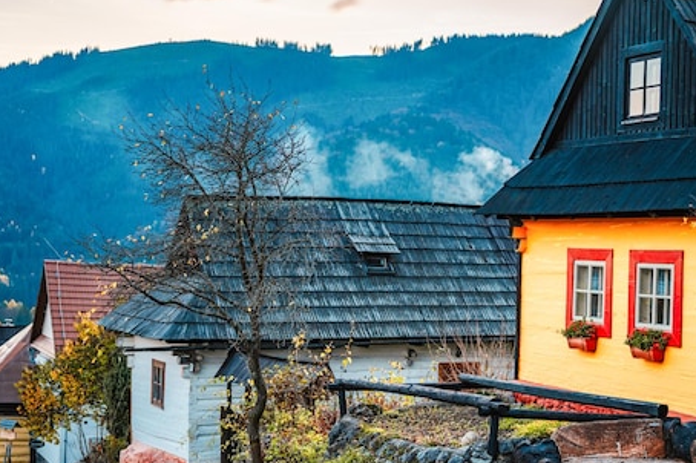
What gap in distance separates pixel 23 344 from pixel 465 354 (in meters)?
18.8

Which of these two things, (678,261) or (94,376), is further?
(94,376)

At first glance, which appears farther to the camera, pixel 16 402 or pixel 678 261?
pixel 16 402

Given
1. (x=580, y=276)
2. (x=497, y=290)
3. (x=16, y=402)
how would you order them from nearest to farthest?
(x=580, y=276) < (x=497, y=290) < (x=16, y=402)

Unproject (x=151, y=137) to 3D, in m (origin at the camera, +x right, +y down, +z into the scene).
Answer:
(-2.75, -1.32, 15.46)

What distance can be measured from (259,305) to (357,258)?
830 cm

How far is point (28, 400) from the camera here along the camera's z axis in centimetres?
2645

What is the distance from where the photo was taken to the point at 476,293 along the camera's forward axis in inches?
919

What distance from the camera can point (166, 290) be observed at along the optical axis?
67.2 ft

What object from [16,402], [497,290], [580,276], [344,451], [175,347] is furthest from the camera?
[16,402]

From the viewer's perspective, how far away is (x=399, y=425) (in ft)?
41.9

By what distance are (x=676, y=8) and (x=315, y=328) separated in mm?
9550

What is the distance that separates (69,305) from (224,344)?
11830 millimetres

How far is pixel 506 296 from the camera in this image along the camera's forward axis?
77.2 ft

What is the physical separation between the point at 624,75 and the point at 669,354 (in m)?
3.97

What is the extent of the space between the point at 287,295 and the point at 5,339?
2711 cm

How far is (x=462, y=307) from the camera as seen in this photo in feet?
74.7

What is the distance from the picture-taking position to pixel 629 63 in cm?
1497

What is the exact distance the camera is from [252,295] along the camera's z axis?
48.8 feet

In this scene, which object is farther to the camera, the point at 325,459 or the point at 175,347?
the point at 175,347

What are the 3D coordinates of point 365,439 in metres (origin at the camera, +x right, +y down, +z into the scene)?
(0.20, 2.33, 12.27)

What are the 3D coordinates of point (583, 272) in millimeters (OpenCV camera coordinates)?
(3278, 566, 15177)

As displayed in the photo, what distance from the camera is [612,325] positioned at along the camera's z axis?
14462 millimetres
